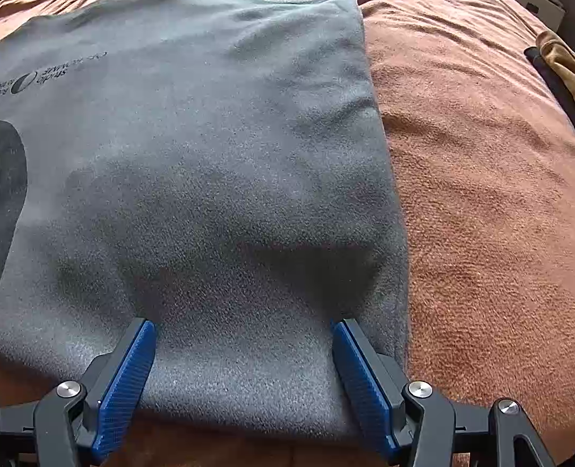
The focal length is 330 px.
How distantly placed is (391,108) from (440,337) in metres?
0.141

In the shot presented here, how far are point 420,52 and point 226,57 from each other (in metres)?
0.170

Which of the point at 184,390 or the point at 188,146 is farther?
the point at 188,146

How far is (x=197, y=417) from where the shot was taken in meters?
0.098

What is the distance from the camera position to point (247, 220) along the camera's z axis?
0.127m

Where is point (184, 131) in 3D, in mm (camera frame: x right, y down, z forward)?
(-49, -49, 153)

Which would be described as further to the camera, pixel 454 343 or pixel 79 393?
pixel 454 343

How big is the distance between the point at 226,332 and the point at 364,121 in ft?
0.369

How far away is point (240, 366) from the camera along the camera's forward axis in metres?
0.106

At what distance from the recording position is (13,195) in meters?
0.136

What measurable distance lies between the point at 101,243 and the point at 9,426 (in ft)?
0.283

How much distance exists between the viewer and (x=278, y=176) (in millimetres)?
138

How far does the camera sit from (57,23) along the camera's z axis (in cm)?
23.2

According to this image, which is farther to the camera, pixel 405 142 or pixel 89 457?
pixel 405 142

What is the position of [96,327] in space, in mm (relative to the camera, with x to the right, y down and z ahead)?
(-70, 35, 109)

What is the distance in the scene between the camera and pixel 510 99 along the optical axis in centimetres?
22.5

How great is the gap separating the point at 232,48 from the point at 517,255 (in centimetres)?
21.2

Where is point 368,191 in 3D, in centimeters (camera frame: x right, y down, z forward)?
(3.3, -1.7, 13.5)

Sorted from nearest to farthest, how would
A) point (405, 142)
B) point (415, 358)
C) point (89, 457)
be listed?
point (89, 457), point (415, 358), point (405, 142)

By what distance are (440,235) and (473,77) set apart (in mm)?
168

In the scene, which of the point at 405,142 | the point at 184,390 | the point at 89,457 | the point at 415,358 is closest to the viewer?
the point at 89,457

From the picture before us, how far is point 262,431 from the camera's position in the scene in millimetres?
97

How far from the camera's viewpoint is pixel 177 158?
0.143 m
